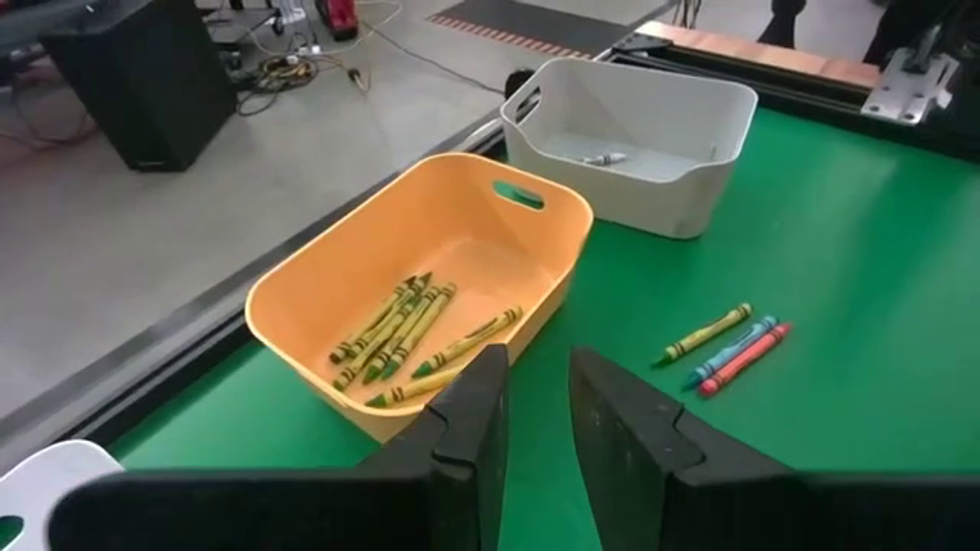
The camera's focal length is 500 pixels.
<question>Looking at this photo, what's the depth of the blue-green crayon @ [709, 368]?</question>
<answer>It's roughly 32.2 centimeters from the lens.</answer>
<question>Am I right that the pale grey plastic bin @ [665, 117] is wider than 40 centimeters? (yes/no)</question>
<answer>no</answer>
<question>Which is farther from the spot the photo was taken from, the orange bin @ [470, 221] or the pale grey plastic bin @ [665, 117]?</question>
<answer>The pale grey plastic bin.</answer>
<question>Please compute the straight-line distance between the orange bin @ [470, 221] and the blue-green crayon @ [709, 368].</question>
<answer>21.1 centimeters or so.</answer>
